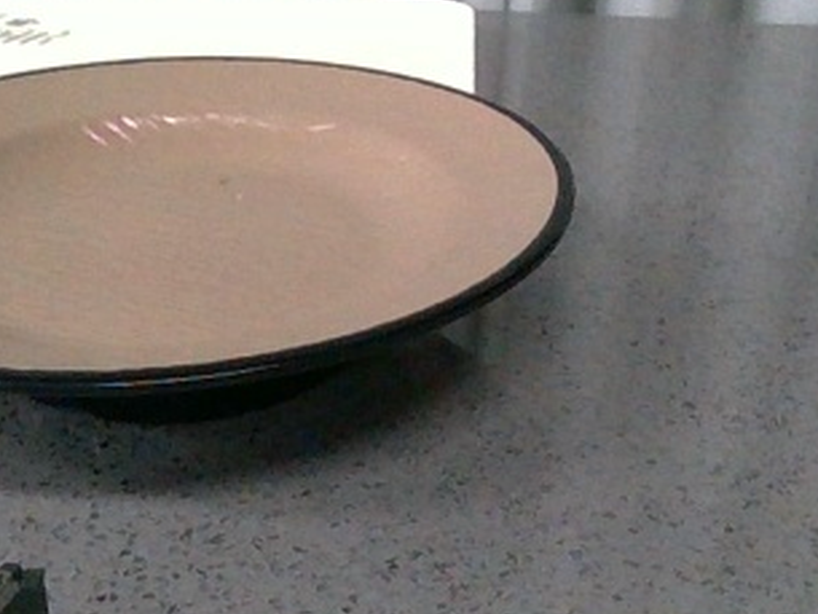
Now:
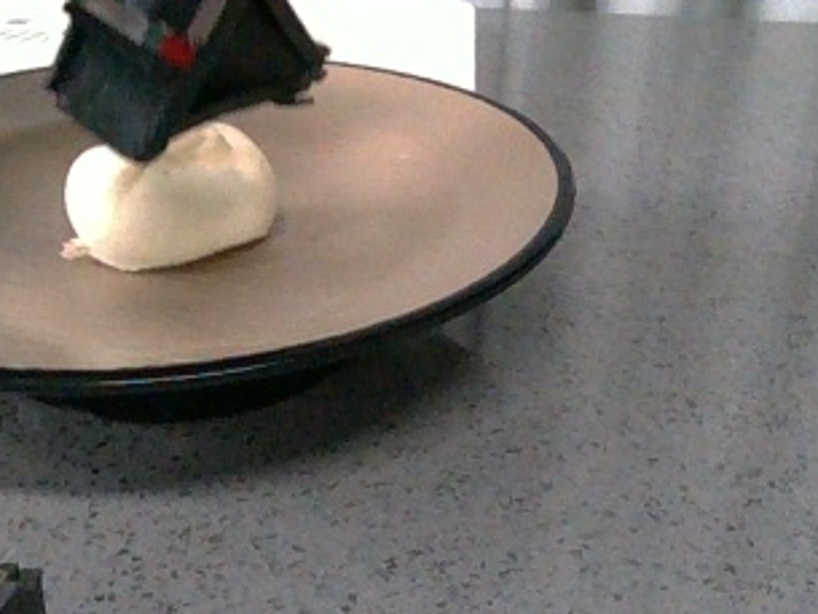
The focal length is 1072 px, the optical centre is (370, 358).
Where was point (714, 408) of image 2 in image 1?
[713, 410]
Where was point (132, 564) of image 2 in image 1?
[134, 565]
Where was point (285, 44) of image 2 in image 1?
moved
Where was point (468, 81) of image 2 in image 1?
[466, 83]
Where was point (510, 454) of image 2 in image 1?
[510, 455]
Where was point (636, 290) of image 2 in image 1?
[636, 292]
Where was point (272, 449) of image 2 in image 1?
[273, 450]
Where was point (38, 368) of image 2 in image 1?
[41, 370]
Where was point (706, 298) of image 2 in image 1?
[705, 301]
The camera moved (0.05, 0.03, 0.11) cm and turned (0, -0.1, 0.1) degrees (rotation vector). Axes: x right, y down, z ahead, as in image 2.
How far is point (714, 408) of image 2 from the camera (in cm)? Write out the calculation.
Match in image 1: (713, 410)
Lens distortion: small
With the camera's turn undone = (713, 410) rotated by (0, 0.1, -0.1) degrees = (715, 409)
Disparity in x = 715 - 714 = 1 px, too small to triangulate
Depth: about 28.4 cm
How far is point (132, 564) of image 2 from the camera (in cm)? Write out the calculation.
Match in image 1: (134, 565)
Lens distortion: small
With the camera's turn undone = (134, 565) rotated by (0, 0.1, -0.1) degrees = (136, 565)
Disparity in x = 136 - 132 = 4 px, too small to triangulate
Depth: about 22.8 cm
